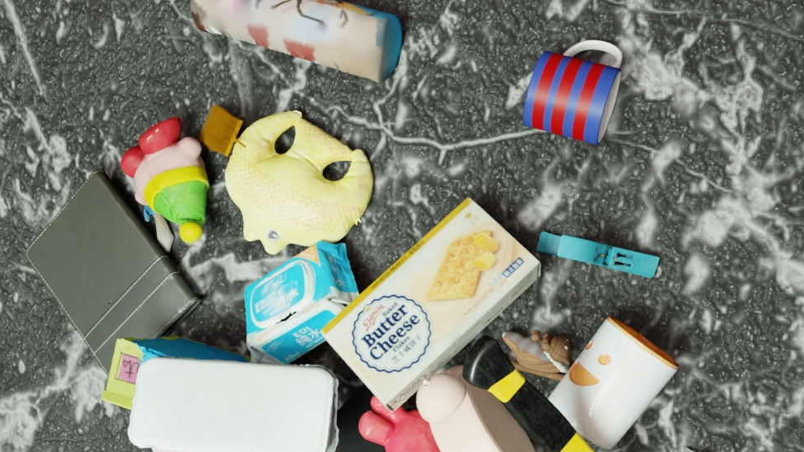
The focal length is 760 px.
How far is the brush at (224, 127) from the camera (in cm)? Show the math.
Edges: (227, 110), (211, 150)
Physical size across the line of sight ≈ 4.8 cm
Size in pixels = √((227 - 211)² + (150 - 110)²) = 43 px
Distance from the camera = focal length × physical size / size in pixels = 760 × 4.8 / 43 = 84.8 cm
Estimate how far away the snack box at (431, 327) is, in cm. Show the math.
Edges: (354, 373), (510, 233)
Physical size across the line of sight ≈ 21.2 cm
Size in pixels = √((510 - 354)² + (373 - 233)²) = 210 px
Distance from the camera = focal length × physical size / size in pixels = 760 × 21.2 / 210 = 76.7 cm
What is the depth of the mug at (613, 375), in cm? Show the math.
Edges: (646, 339), (576, 431)
Physical size across the line of sight ≈ 11.3 cm
Size in pixels = √((646 - 576)² + (431 - 339)²) = 116 px
Distance from the camera = focal length × physical size / size in pixels = 760 × 11.3 / 116 = 74.0 cm
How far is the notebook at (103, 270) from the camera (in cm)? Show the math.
Edges: (66, 204), (162, 334)
Physical size across the line of sight ≈ 19.9 cm
Size in pixels = √((162 - 66)² + (334 - 204)²) = 162 px
Distance from the camera = focal length × physical size / size in pixels = 760 × 19.9 / 162 = 93.4 cm
